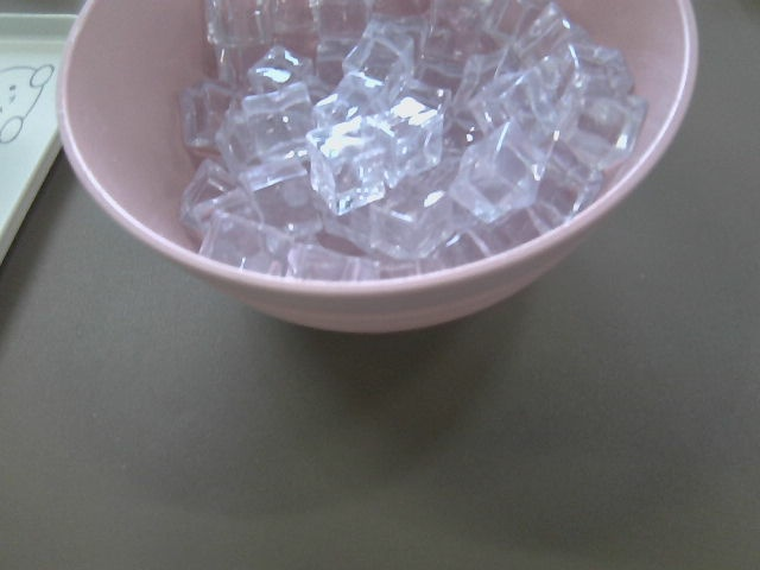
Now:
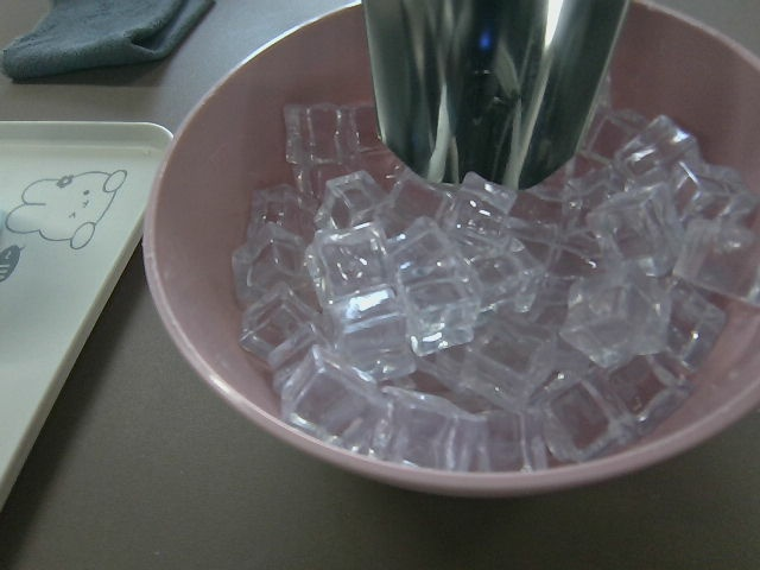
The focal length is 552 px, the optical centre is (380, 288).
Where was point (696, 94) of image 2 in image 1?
out of view
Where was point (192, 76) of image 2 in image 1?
out of view
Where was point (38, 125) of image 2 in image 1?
out of view
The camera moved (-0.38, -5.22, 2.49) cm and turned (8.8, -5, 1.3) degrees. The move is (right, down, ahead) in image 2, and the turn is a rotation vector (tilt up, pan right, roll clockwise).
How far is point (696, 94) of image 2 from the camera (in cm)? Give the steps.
Match in image 1: out of view, so can't triangulate
Depth by eye ≈ 19.6 cm
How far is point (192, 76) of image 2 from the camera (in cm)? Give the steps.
Match in image 1: out of view, so can't triangulate
Depth by eye ≈ 38.0 cm
